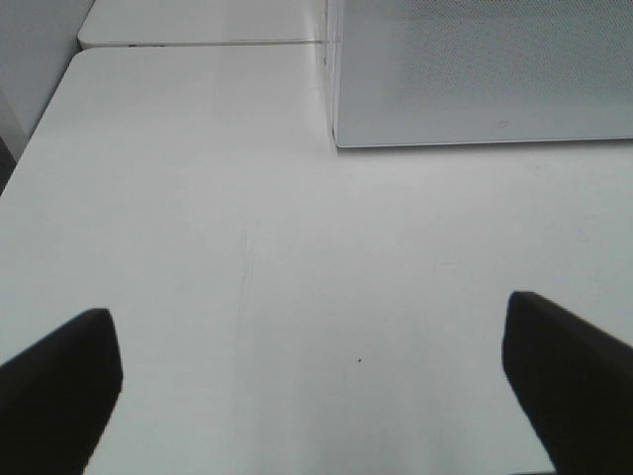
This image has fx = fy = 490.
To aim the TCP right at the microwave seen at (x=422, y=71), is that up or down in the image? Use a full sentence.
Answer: Pointing the TCP at the microwave seen at (x=422, y=71) means moving it in the image up.
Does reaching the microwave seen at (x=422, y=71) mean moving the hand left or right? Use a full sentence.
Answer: In this image, the microwave seen at (x=422, y=71) sits on the gripper's right.
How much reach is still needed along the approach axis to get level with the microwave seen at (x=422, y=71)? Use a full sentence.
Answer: Along the gripper's pointing direction, the microwave seen at (x=422, y=71) lies ahead of the fingertips by 0.372 m.
